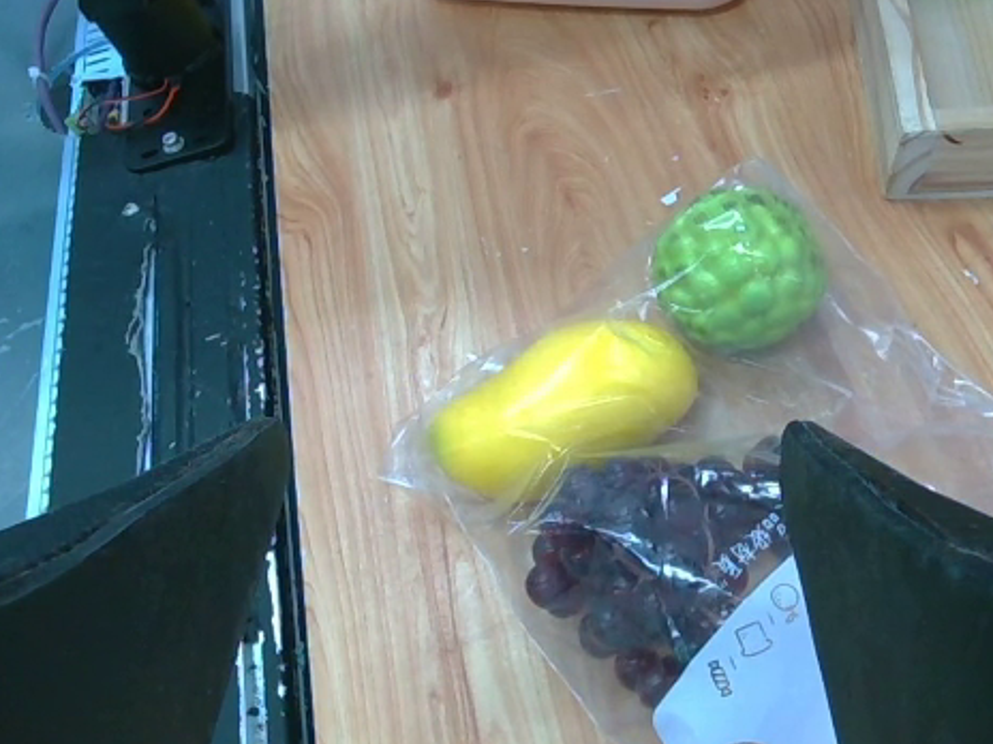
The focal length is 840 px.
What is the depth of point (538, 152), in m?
0.50
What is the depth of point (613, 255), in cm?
45.2
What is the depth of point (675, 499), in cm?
30.7
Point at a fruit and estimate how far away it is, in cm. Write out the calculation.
Location: (568, 405)
Edge pixels: (447, 478), (680, 342)
Size in the image = √((680 - 447)² + (478 - 342)²) = 270 px
True size ≈ 11.8 cm
Depth = focal length · true size / size in the image = 840 · 11.8 / 270 = 36.7 cm
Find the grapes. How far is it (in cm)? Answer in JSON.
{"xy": [640, 554], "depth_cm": 29.8}
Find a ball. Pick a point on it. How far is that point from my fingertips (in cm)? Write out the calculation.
Where the fingertips would meet: pixel (528, 444), depth ≈ 14.9 cm
Ball: pixel (743, 266), depth ≈ 35.4 cm
Forward = object depth - fingertip depth = 35.4 - 14.9 = 20.5 cm
Right of the fingertips ≈ 8.2 cm
Down from the fingertips ≈ -4.9 cm
Straight-line distance = √(forward² + right² + down²) = √(20.5² + 8.2² + (-4.9)²) = 22.6 cm
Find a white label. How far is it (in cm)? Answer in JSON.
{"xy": [760, 721], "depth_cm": 26.2}
